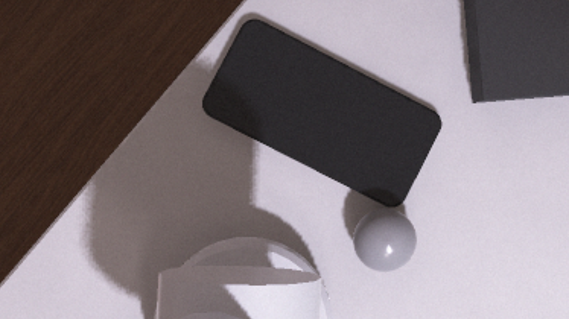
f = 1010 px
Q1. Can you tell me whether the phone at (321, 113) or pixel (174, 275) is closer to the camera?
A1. Pixel (174, 275).

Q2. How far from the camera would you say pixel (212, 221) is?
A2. 65.4 cm.

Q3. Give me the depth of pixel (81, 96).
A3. 153.4 cm.

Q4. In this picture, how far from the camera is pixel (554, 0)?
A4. 61.7 cm.

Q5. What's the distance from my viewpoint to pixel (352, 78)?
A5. 64.5 cm.

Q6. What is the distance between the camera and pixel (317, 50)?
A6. 64.6 cm.

